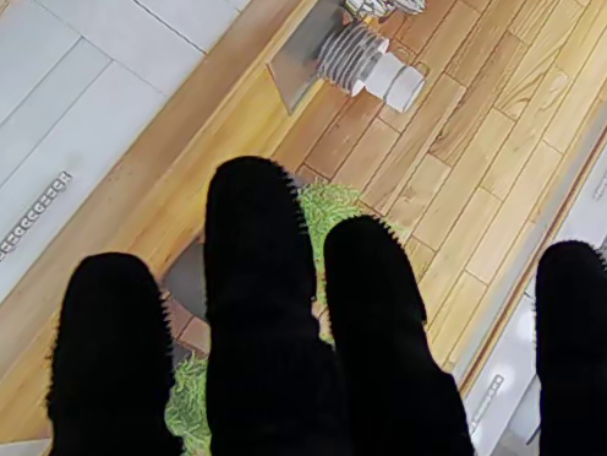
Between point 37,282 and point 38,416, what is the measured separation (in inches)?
3.80

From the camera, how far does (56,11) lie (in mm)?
551

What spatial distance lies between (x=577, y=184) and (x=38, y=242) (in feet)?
1.489

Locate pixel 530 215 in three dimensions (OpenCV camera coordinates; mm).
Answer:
(210, -12, 589)

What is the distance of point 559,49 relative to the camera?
0.621 m

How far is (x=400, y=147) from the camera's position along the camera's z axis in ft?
1.934

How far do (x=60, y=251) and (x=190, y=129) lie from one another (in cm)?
13.5

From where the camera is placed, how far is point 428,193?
0.585 metres

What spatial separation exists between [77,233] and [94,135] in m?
0.076

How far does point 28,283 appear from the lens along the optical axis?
53.5 centimetres

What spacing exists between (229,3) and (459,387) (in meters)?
0.381

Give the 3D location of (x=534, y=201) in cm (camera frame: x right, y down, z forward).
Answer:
(21.4, -2.4, 59.1)

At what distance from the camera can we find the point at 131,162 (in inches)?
22.03

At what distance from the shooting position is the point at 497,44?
615 mm

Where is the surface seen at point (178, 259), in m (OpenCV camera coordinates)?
(-0.094, 0.025, 0.555)

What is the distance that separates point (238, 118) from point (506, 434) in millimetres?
350

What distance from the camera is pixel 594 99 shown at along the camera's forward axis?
615mm

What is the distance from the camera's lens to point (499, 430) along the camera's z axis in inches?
21.58
